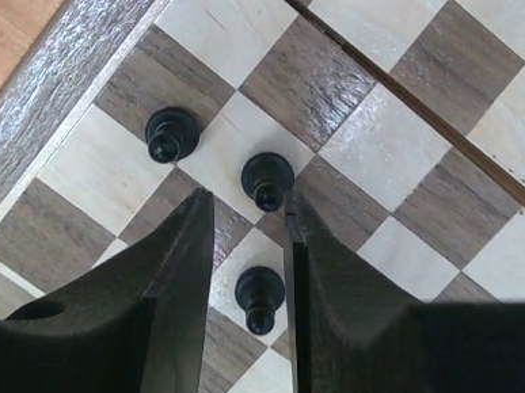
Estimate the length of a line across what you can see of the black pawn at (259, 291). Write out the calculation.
True size ≈ 1.9 cm
Edges: (250, 268), (273, 326)
Size in the image = √((273 − 250)² + (326 − 268)²) = 62 px
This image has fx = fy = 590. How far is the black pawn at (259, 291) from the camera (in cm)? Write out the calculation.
Depth = focal length × true size ÷ size in the image = 590 × 1.9 ÷ 62 = 18.1 cm
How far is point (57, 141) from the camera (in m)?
0.174
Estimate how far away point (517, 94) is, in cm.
17.4
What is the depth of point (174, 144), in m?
0.154
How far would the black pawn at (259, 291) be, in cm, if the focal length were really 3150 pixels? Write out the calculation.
Depth = focal length × true size ÷ size in the image = 3150 × 1.9 ÷ 62 = 96.5 cm
